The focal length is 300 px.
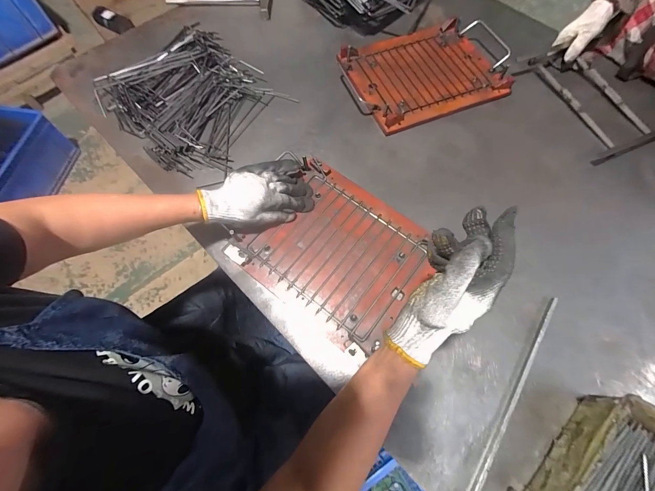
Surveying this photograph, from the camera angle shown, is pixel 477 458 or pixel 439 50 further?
pixel 439 50

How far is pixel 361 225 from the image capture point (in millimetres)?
520

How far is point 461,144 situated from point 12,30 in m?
2.17

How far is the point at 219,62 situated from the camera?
0.65m

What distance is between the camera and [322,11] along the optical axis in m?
0.76

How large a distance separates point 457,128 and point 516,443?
1.811 feet

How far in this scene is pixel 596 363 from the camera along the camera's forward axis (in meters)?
0.45

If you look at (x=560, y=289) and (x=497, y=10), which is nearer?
(x=560, y=289)

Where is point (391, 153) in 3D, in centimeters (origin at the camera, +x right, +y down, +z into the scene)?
(12.6, -18.1, 59.5)

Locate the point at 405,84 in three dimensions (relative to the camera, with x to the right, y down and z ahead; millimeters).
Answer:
(169, -348, 652)

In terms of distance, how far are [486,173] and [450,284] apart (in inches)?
15.24

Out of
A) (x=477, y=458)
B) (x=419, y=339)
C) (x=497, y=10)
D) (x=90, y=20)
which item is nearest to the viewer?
(x=419, y=339)

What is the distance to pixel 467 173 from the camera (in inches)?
22.72

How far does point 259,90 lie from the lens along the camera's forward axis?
645 mm

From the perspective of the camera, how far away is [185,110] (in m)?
0.61

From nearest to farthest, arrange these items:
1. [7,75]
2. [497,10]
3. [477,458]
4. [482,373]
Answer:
[477,458]
[482,373]
[497,10]
[7,75]

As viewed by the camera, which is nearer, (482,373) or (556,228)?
(482,373)

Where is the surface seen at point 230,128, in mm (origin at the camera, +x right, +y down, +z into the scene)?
(-197, -236, 608)

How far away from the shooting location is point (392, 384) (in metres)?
0.31

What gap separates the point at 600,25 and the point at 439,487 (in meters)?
0.92

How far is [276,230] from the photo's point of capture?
1.700 ft

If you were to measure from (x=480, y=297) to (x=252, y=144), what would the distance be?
0.49 metres

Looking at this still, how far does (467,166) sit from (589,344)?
0.35m
